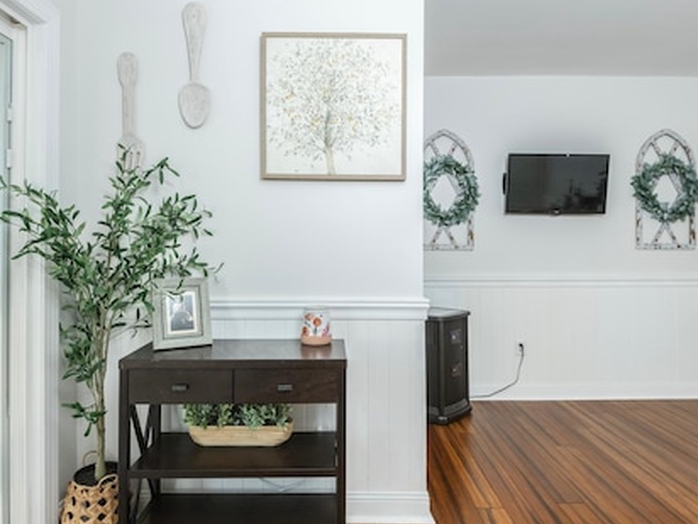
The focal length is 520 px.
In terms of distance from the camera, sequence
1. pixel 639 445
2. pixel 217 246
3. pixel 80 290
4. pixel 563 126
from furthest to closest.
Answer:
pixel 563 126 → pixel 639 445 → pixel 217 246 → pixel 80 290

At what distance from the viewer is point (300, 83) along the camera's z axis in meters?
2.23

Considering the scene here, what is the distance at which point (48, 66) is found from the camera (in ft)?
6.43

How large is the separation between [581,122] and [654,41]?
0.84 m

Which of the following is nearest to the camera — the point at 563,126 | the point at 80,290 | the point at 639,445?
the point at 80,290

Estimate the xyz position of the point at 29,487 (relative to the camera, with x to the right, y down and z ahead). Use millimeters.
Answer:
(-1232, 863, 2004)

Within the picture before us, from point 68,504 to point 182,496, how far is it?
444 millimetres

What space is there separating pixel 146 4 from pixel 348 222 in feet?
4.30

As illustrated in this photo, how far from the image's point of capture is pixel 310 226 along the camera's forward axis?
89.8 inches

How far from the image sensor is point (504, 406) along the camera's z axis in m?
3.99

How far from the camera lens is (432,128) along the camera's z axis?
4076 millimetres

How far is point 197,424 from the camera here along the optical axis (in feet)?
6.83

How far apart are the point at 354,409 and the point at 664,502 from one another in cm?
155

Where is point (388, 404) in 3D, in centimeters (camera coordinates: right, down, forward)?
(17, 62, 234)

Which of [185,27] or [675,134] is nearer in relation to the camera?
[185,27]

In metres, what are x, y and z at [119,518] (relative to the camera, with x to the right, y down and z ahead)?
(-0.82, 0.91, 1.88)

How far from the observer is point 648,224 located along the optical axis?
4170mm

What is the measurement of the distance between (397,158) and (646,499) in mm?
2006

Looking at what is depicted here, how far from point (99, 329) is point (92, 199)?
0.61m

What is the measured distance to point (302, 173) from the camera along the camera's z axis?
224 centimetres

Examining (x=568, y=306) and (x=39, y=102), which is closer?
(x=39, y=102)

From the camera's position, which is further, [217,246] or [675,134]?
[675,134]

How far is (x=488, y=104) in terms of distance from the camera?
4.09 m
